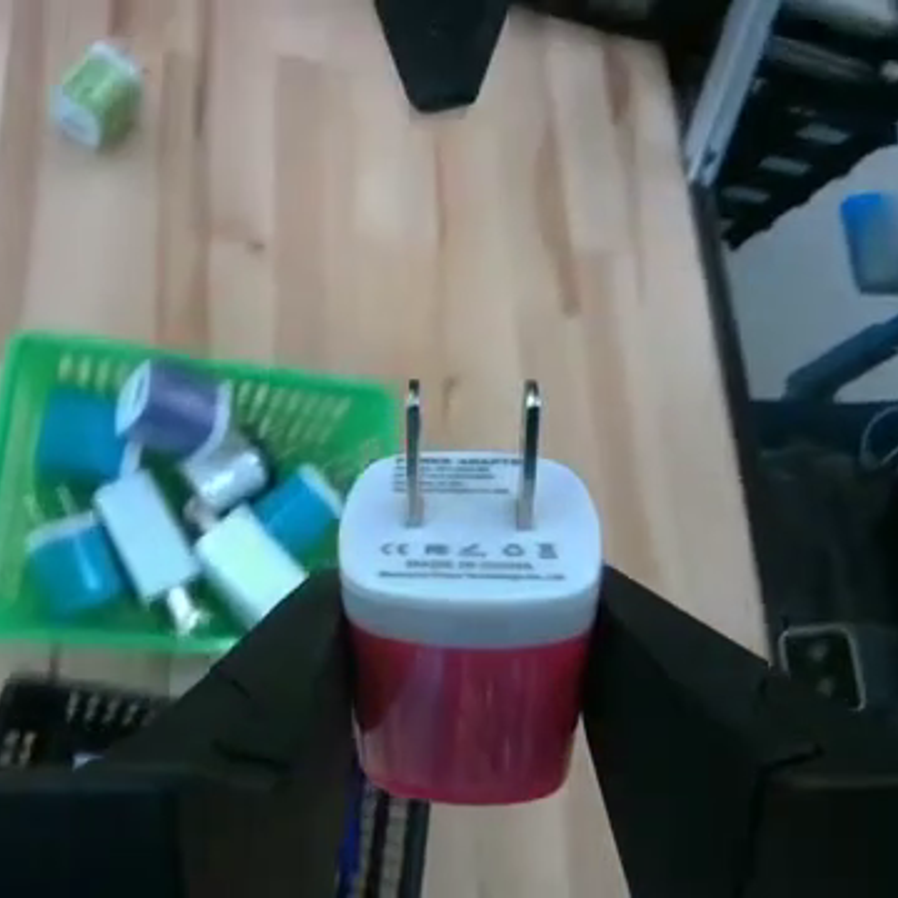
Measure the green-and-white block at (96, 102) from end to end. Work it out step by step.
Physical span ≈ 4.7 cm
Edges: (69, 138), (131, 60)
Apparent span = √((131 − 69)² + (138 − 60)²) = 100 px
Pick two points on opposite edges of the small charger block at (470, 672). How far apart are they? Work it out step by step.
Physical span ≈ 4.1 cm
Edges: (470, 452), (470, 804)
Apparent span = 804 − 452 = 352 px
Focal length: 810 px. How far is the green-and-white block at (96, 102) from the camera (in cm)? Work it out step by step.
Depth = focal length × physical span / apparent span = 810 × 4.7 / 100 = 38.1 cm
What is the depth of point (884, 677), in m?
0.401
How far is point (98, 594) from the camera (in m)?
0.301
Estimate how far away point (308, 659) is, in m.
0.076
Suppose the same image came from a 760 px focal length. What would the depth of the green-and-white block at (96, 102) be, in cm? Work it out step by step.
Depth = focal length × physical span / apparent span = 760 × 4.7 / 100 = 35.7 cm
